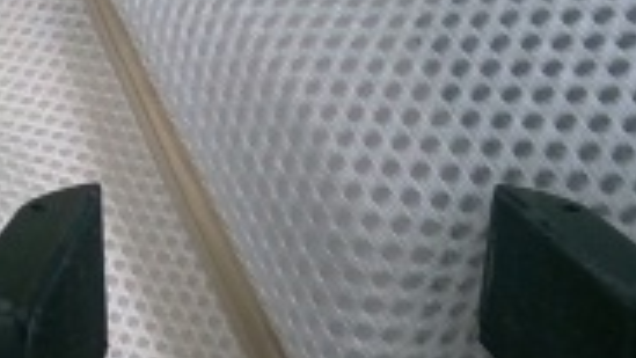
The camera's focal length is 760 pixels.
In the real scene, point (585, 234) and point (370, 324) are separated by 0.038 m, point to point.
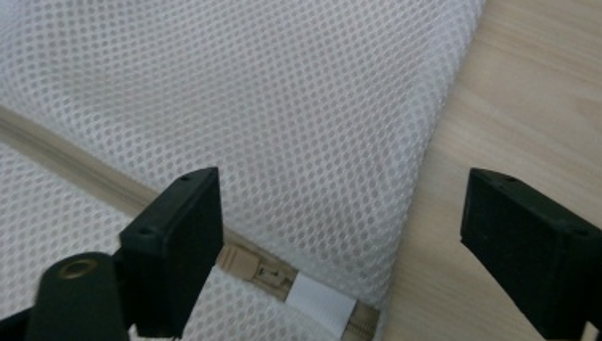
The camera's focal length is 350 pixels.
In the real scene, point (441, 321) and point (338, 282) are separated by 0.043 m, point to point.
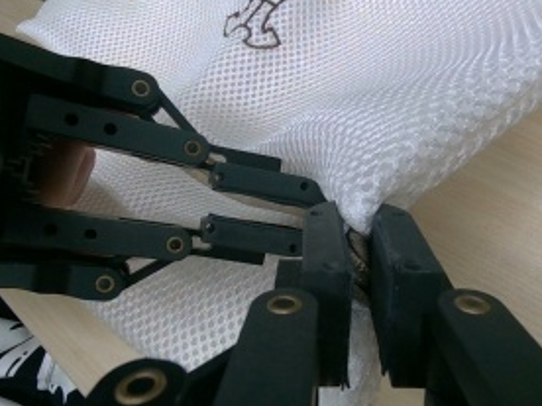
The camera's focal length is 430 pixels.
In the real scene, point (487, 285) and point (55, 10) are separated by 0.321 m, point to point.
